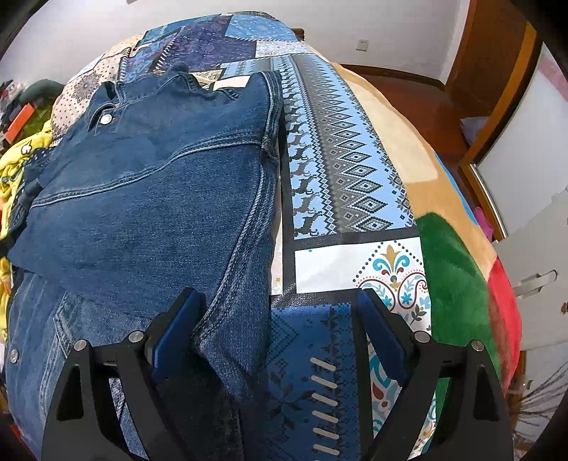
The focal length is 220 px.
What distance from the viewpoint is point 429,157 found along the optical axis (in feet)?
0.556

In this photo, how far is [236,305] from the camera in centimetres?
10.3

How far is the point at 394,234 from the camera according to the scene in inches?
4.80

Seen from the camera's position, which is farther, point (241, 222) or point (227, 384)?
point (241, 222)

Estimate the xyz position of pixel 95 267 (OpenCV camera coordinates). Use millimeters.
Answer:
(-123, 22, 110)

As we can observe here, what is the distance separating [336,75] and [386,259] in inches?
9.95

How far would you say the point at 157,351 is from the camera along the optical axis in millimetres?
61

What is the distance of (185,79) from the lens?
0.212 m

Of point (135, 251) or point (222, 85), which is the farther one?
point (222, 85)

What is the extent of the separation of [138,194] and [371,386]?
0.187 metres

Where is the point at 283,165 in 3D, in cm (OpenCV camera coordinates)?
(0.5, -5.2, 15.8)

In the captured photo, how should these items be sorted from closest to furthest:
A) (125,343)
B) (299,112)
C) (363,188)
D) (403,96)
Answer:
(125,343) → (363,188) → (299,112) → (403,96)

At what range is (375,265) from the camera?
11.7 cm

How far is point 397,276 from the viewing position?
112 mm

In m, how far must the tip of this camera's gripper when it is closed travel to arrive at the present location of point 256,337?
0.034

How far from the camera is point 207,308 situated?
0.100 metres

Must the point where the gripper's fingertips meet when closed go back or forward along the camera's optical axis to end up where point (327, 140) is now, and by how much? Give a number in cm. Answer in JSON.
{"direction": "forward", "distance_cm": 3.4}

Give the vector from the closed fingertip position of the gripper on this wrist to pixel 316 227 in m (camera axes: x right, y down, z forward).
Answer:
(0.023, -0.041, 0.003)

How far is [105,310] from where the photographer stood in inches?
3.93

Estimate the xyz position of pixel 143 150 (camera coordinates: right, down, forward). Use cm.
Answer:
(-12.7, -8.1, 17.2)

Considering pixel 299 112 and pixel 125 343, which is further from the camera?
pixel 299 112

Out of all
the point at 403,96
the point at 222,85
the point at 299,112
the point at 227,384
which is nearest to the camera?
the point at 227,384

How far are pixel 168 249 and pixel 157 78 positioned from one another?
27.1 centimetres

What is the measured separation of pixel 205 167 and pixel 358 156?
111mm

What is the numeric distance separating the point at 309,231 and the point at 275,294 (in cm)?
4.2

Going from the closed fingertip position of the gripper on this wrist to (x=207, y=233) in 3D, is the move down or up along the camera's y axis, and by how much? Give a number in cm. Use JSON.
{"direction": "up", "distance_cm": 3.7}
